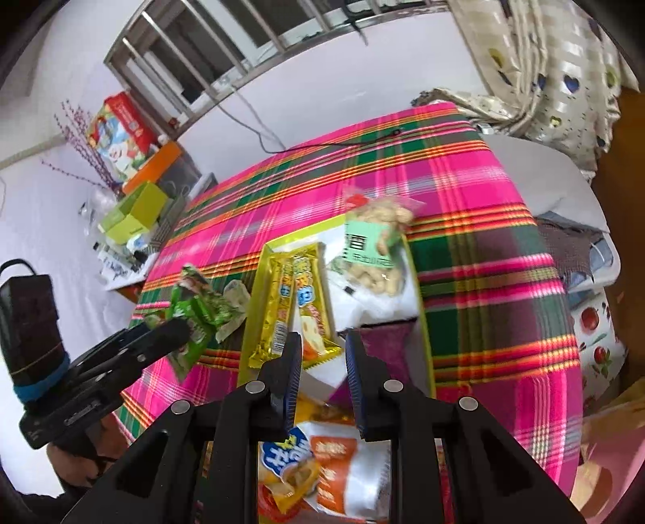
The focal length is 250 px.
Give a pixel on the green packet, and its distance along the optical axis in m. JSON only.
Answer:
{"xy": [193, 315], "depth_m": 0.152}

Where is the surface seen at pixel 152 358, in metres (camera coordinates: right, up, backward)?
(-0.105, -0.053, -0.121)

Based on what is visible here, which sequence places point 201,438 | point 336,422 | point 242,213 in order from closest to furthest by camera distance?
point 201,438 < point 336,422 < point 242,213

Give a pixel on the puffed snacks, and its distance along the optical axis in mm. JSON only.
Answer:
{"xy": [379, 250], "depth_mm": 179}

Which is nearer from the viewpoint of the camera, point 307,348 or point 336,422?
point 336,422

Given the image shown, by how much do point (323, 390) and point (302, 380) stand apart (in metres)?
0.022

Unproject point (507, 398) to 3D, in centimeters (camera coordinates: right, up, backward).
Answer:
(12.7, -8.5, -11.8)

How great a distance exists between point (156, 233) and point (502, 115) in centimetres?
103.2

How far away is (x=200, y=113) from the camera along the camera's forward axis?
657 millimetres

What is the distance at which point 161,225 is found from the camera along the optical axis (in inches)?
26.00

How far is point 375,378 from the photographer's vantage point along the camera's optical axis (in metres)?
0.085

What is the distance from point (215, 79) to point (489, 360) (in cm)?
95.6

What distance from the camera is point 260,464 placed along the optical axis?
0.384 feet

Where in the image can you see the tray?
[417, 282]

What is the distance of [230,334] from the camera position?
27.7cm

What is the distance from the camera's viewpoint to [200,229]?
1.681ft

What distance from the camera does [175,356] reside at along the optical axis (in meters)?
0.139

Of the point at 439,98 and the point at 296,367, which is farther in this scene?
the point at 439,98

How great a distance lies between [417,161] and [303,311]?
250 millimetres

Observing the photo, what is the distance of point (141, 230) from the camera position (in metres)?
0.620
